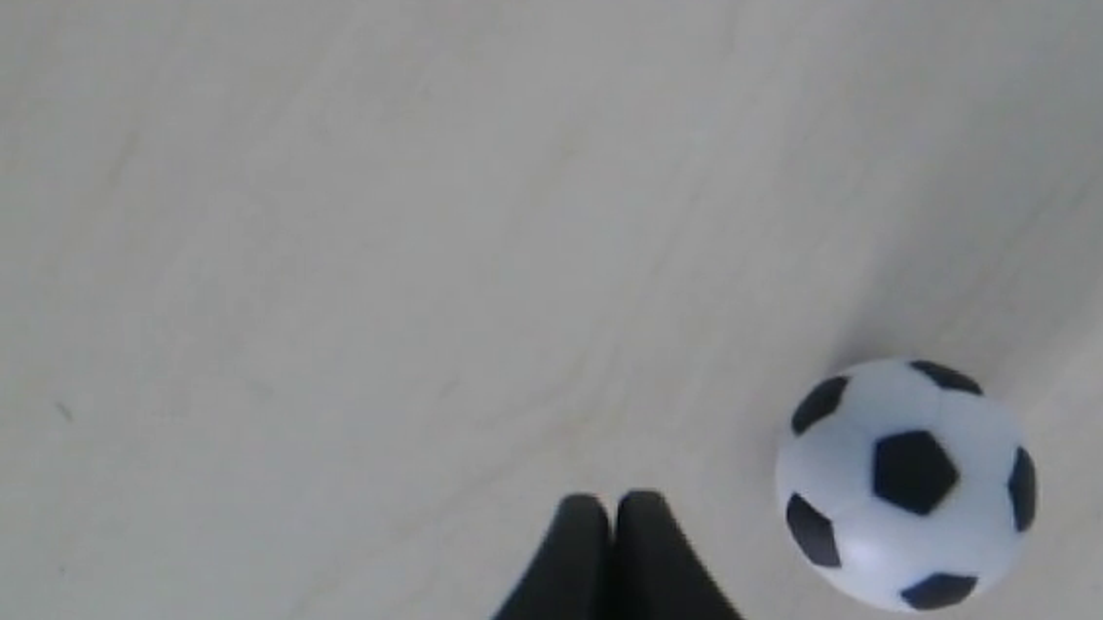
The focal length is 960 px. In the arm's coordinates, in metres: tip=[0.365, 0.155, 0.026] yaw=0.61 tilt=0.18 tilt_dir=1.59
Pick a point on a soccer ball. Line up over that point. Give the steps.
Soccer ball: pixel (903, 472)
Spot straight below the gripper: (592, 462)
Offset right in the image ≈ 0.037 m
Offset up in the image ≈ 0.011 m
Image right, in the arm's axes = (cos(yaw), sin(yaw)) = (cos(0.61), sin(0.61)) = (0.820, 0.573)
Image up, in the arm's axes = (-sin(yaw), cos(yaw)) = (-0.573, 0.820)
Move = offset right · image right + offset up · image up = 0.037 · (0.820, 0.573) + 0.011 · (-0.573, 0.820) = (0.024, 0.030) m
New position = tip + move = (0.365, 0.155) + (0.024, 0.030) = (0.389, 0.185) m
Distance to move = √(0.024² + 0.030²) = 0.038 m
Lined up to begin with (within 0.02 m)? 0.038 ≥ 0.02, so no
